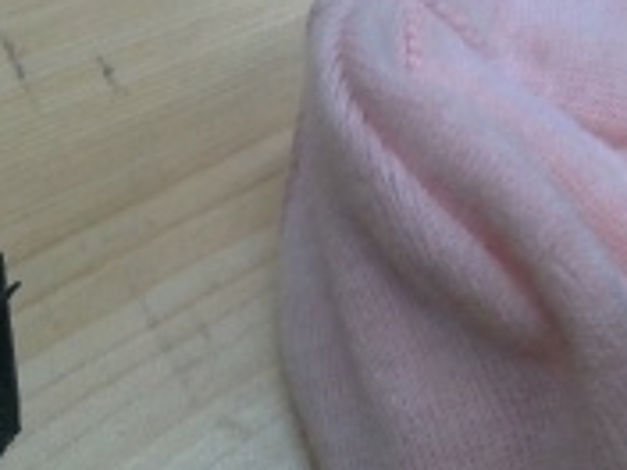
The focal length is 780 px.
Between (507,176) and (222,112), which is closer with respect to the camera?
(507,176)

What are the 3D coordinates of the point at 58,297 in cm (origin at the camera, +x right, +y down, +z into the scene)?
(-5.8, 1.4, 17.3)

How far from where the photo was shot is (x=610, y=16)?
17.9cm

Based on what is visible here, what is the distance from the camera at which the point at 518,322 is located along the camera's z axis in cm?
11.6

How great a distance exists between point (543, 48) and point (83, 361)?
4.83 inches

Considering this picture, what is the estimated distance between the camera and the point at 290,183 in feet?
0.61

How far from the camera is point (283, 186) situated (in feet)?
0.63

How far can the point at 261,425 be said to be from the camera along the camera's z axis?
161mm

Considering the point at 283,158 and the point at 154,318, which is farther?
the point at 283,158

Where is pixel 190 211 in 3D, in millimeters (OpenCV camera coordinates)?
(-30, -6, 186)

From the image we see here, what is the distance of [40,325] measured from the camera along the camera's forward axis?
0.17 m

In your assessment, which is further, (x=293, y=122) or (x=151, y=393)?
(x=293, y=122)

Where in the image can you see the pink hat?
(618, 275)

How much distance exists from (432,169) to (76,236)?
0.309 ft

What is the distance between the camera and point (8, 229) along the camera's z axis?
7.13 inches

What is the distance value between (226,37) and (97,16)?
38 mm

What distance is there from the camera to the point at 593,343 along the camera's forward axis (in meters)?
0.11

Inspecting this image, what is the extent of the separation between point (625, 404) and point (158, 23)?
0.16 m
